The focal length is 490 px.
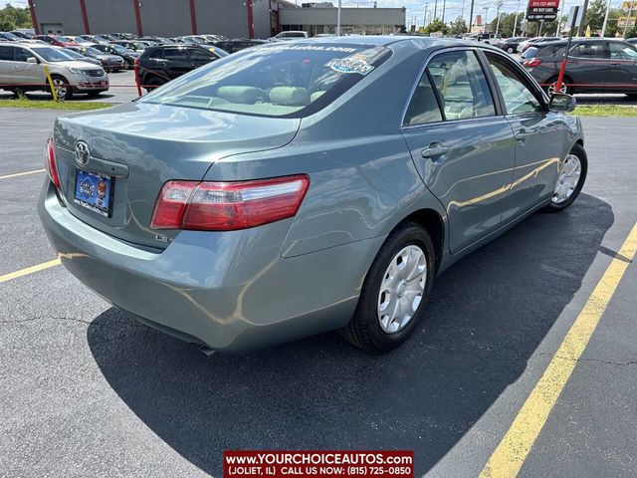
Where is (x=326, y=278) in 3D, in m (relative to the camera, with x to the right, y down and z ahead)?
(0.04, 0.17, 2.13)

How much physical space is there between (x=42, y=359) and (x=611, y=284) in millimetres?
3780

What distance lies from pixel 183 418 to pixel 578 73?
15.6 meters

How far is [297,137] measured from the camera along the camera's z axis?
6.84ft

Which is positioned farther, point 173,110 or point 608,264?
point 608,264

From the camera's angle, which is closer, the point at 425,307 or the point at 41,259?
the point at 425,307

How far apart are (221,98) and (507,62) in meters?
2.32

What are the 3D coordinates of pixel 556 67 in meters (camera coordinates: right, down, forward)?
(6.91, -4.98, 14.11)

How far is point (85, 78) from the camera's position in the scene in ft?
48.8

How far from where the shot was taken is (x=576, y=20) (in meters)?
12.6

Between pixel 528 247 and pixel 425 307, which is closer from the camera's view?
pixel 425 307

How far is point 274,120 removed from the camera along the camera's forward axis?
2236 millimetres

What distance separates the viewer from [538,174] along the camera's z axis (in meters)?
3.97

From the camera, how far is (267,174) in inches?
74.9

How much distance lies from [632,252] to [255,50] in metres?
3.49

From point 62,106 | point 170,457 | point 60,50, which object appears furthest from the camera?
point 60,50

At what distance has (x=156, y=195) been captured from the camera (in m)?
1.95

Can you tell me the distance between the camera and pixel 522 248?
166 inches

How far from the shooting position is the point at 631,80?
47.3 feet

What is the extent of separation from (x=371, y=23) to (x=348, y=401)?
67134mm

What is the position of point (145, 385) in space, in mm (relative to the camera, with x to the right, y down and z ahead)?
(-874, 743, 2465)

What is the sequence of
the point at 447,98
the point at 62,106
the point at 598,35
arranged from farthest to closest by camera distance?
the point at 598,35 > the point at 62,106 > the point at 447,98

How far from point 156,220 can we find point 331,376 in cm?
122
